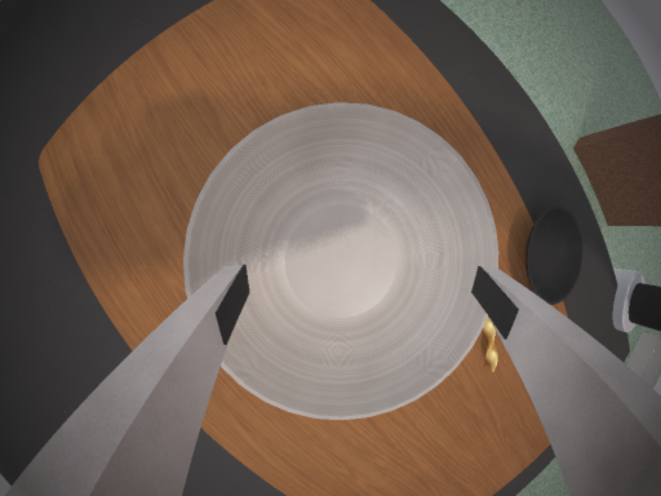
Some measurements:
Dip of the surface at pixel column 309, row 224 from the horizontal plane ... 1 deg
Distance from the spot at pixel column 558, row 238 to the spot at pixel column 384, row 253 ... 19.0 cm
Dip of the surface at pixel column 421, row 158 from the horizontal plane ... 58 deg
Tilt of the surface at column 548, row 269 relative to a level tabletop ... 1 deg
